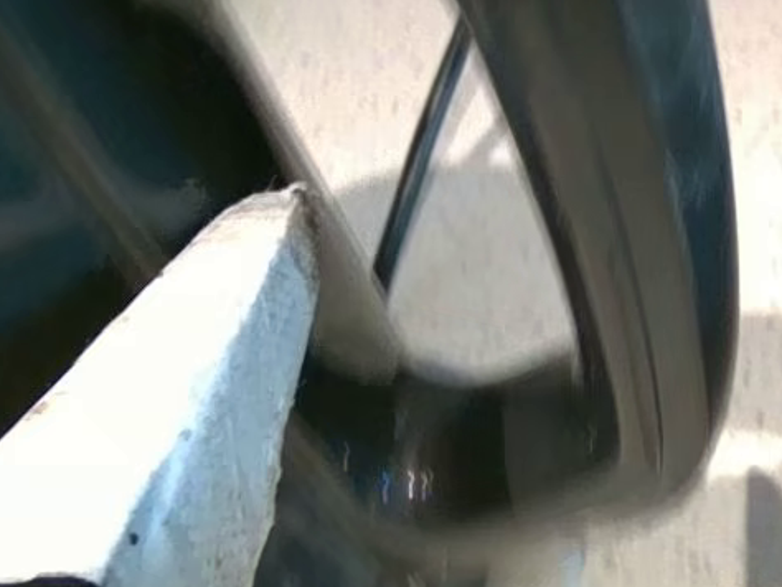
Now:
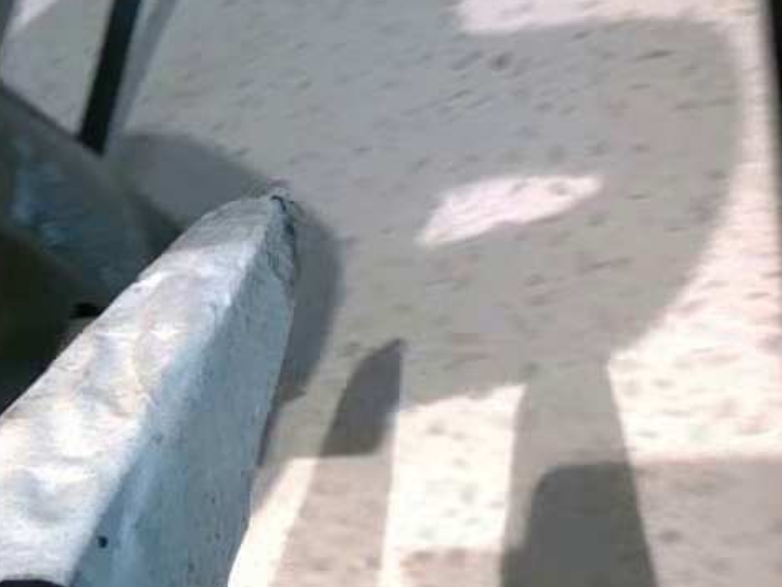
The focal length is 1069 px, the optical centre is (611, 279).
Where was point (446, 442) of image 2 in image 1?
out of view
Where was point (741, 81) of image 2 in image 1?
out of view
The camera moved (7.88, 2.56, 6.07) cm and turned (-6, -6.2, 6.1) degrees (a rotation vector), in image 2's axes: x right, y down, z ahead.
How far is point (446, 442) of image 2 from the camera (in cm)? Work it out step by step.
Match in image 1: out of view, so can't triangulate
Depth ≈ 17.7 cm
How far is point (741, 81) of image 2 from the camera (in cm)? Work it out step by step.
Match in image 1: out of view, so can't triangulate
Depth ≈ 20.0 cm
